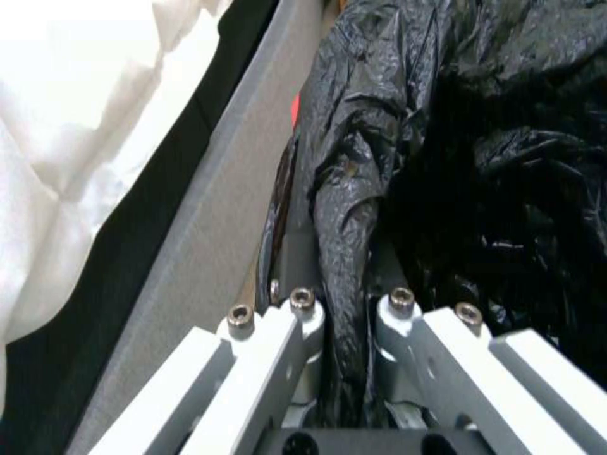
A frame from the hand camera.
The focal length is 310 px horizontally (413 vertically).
Operator: Depth of the spot at [106, 118] from the viewer?
A: 46.2 in
B: 5.1 in
C: 10.7 in
D: 22.2 in
Robot: C: 10.7 in
Operator: What's the camera's distance to the spot at [355, 77]?
A: 17.2 in
B: 4.9 in
C: 32.3 in
D: 9.2 in
Robot: B: 4.9 in
Operator: Estimate the true distance between the spot at [310, 205] and the spot at [106, 118].
A: 9.6 in
B: 4.9 in
Robot: A: 9.6 in
